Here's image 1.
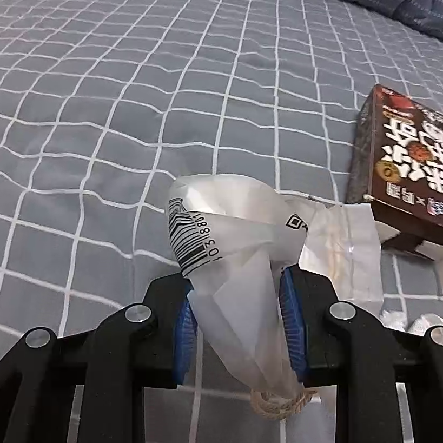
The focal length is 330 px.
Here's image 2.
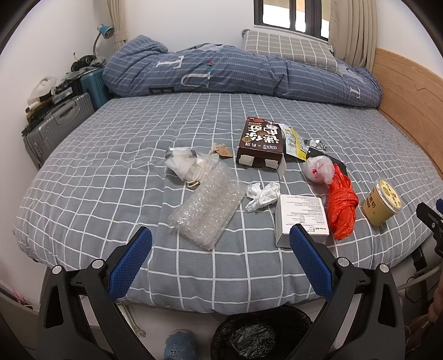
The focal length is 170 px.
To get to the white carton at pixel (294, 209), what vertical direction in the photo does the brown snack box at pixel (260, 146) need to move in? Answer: down
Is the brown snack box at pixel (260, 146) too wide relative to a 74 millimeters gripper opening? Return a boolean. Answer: true
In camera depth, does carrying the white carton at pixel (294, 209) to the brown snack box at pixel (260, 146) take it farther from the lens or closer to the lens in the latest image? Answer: farther
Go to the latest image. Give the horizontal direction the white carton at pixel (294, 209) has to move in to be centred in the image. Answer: left
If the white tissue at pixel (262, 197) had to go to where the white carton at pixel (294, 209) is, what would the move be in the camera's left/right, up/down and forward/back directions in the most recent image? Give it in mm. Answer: right by 40 millimeters, down by 14 millimeters, back by 35 millimeters
